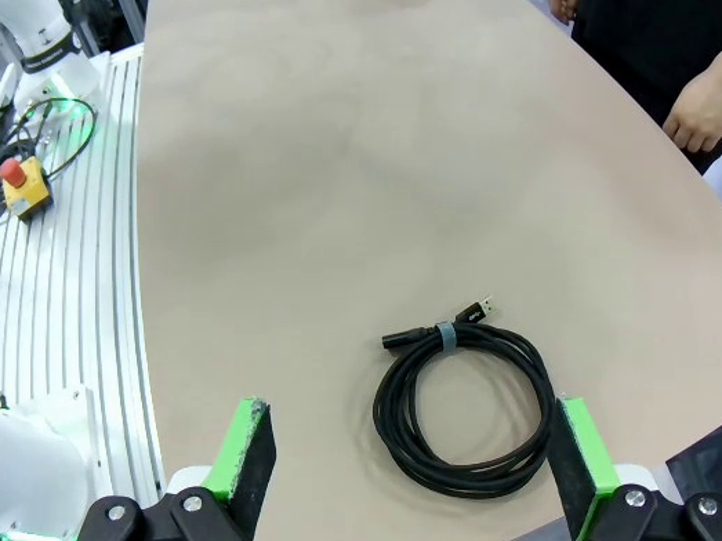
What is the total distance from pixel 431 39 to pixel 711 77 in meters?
0.375

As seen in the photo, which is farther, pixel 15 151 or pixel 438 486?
pixel 15 151

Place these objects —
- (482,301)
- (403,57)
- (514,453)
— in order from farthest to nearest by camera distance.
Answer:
(403,57) → (482,301) → (514,453)

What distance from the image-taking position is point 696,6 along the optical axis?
0.505 m

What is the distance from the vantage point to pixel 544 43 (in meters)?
0.605

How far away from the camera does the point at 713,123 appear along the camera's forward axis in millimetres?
501

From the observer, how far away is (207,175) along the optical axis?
52.3cm

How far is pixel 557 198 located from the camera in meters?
0.459

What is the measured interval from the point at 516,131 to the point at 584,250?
0.536 ft

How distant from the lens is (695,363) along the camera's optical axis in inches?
13.94

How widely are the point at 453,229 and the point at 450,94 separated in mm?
199

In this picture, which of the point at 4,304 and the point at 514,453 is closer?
the point at 514,453

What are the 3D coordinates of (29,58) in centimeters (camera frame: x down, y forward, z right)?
(-42.3, 77.7, -66.0)

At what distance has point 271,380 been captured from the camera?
0.390m

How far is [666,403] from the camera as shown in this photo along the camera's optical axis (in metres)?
0.340

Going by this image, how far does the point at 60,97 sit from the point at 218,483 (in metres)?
1.038

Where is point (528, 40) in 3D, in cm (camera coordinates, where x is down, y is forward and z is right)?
(-31.8, 61.1, 22.4)

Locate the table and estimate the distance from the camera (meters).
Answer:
(293, 199), 0.490 meters
